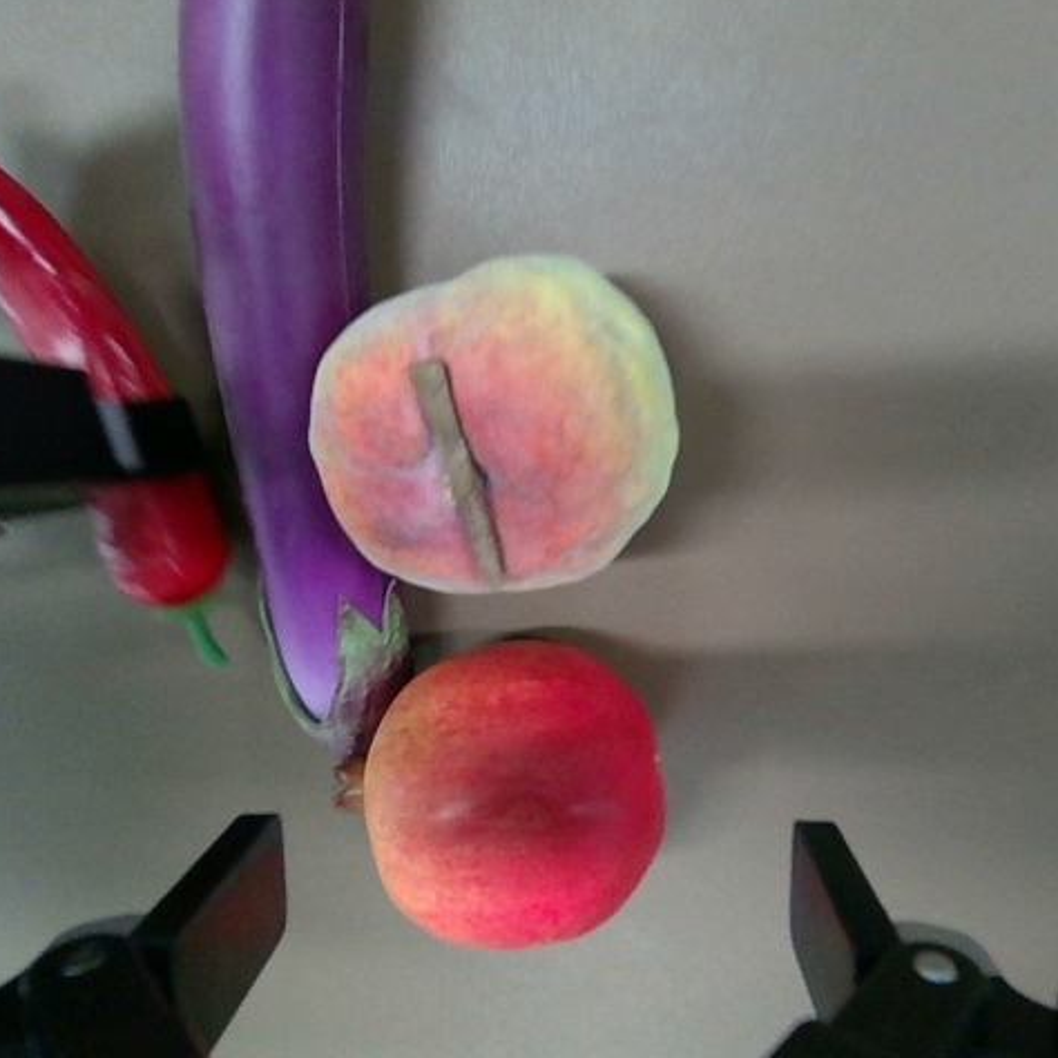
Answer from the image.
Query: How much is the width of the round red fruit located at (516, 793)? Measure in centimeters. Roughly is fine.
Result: 7 centimetres
